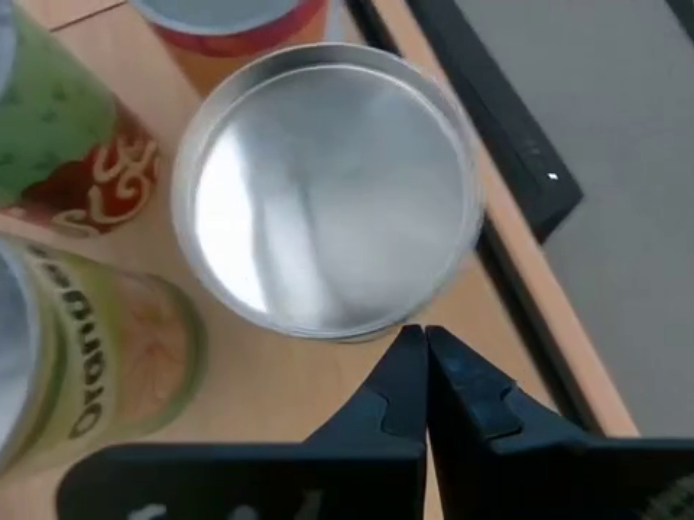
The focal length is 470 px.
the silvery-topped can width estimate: 71 mm.
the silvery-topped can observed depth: 111 mm.
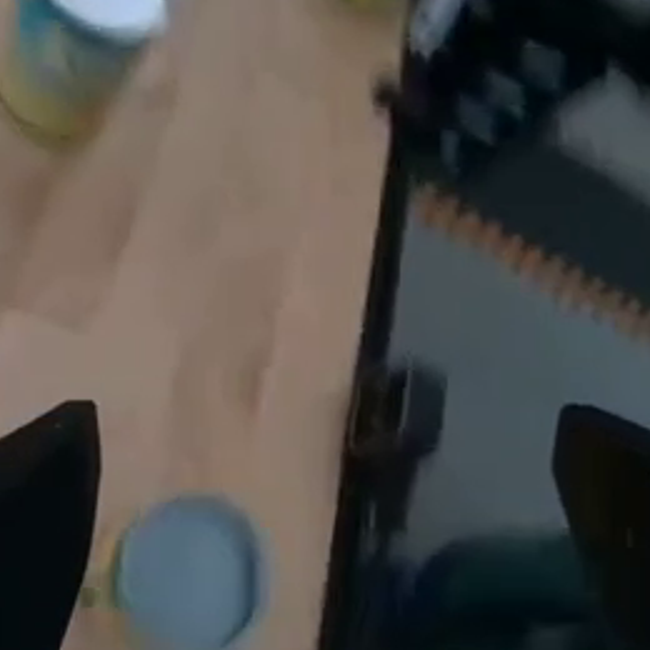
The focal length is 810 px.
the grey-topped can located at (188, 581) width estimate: 75 mm.
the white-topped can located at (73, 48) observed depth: 371 mm.
